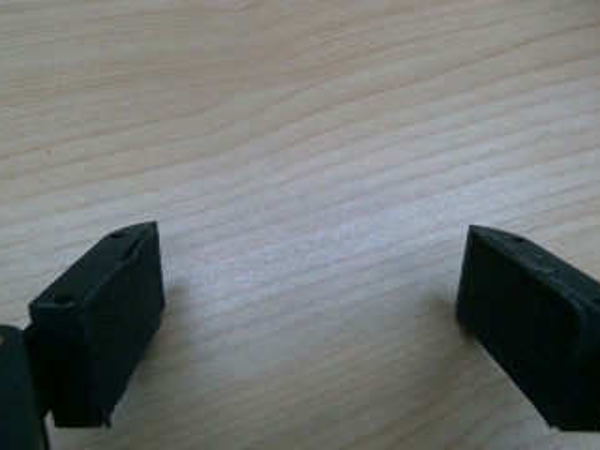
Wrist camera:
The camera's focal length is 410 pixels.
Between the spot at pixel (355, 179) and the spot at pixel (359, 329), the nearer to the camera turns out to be the spot at pixel (359, 329).
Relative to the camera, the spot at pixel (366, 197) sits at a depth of 12.3 cm.
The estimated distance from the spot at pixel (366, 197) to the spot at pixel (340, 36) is 7.3 cm.
